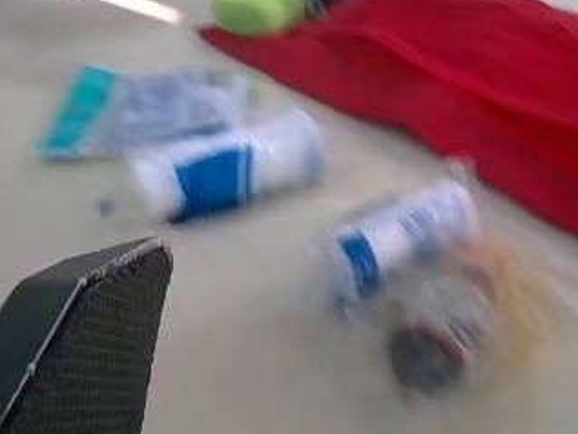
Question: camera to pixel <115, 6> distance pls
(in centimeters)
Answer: It's 46.7 cm away.

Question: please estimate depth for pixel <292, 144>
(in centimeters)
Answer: 31.3 cm, roughly.

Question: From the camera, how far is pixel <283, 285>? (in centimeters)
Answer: Roughly 27.6 cm from the viewpoint.

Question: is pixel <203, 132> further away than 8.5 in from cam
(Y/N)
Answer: Y.

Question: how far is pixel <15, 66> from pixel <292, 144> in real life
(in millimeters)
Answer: Estimated: 188 mm.

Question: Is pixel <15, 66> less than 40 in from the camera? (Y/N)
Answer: Y.

